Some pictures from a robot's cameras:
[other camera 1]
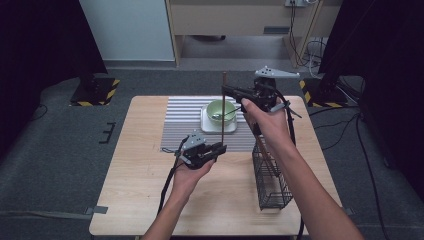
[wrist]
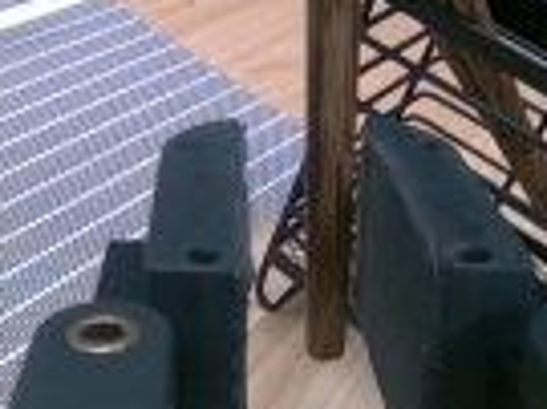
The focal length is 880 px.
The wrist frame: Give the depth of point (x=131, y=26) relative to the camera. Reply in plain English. The depth is 40.6 centimetres.
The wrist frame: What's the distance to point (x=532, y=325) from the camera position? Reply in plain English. Somewhere near 7.6 centimetres.
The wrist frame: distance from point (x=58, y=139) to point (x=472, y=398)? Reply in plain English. It comes to 27.4 centimetres.
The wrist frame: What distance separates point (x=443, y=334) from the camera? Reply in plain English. Looks like 8.0 centimetres.
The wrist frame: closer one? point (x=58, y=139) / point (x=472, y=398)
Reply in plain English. Should be point (x=472, y=398).
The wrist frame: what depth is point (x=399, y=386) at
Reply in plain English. Maybe 9.0 centimetres.
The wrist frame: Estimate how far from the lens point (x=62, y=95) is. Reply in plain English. Close to 35.4 centimetres.
